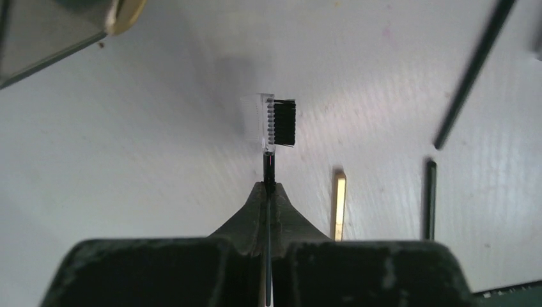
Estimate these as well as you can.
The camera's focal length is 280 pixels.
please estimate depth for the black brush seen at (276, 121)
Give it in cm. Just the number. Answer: 12
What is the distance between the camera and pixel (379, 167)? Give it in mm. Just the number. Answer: 172
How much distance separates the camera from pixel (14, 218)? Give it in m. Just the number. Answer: 0.19
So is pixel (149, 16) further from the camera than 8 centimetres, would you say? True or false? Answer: true
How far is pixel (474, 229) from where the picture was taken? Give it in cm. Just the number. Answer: 21
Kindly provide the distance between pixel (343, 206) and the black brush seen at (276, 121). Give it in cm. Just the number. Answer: 9
